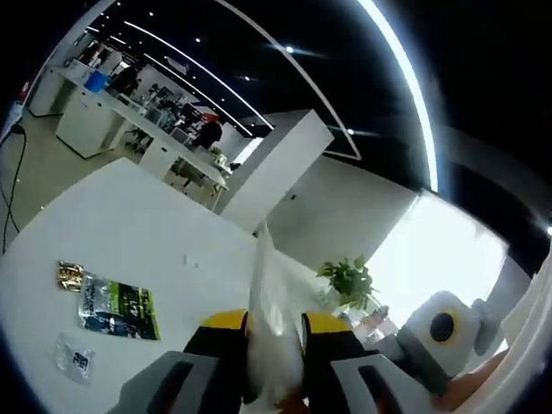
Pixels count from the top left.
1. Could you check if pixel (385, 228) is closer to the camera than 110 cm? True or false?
False.
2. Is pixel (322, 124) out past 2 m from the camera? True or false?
True.
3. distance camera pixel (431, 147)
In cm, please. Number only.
141.8
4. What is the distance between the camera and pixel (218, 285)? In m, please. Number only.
0.523
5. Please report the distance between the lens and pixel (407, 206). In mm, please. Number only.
2227
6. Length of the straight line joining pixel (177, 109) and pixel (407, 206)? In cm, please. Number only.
530.9
